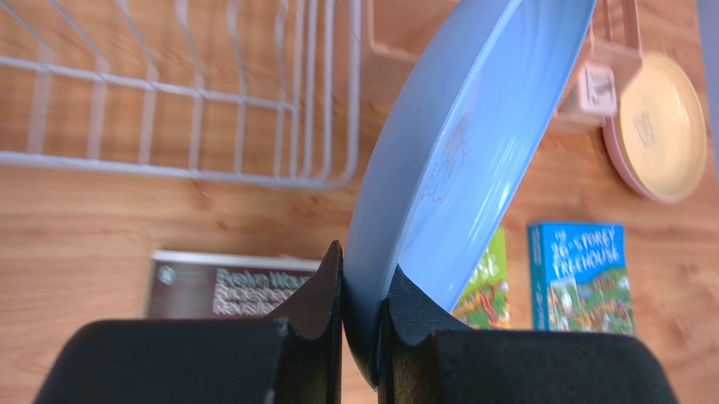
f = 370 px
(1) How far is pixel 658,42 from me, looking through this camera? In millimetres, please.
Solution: 567 mm
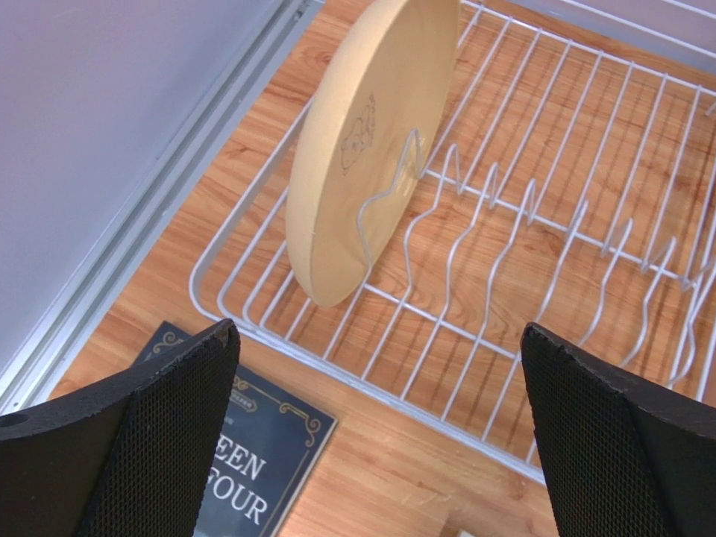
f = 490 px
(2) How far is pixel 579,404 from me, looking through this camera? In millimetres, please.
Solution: 101 mm
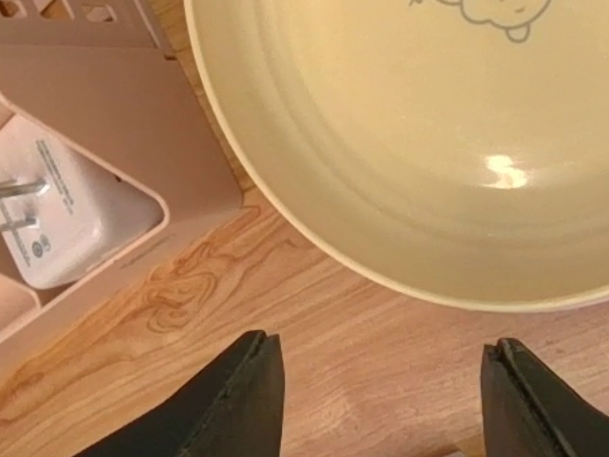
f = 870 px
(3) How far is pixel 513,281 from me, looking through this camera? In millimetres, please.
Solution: 247 mm
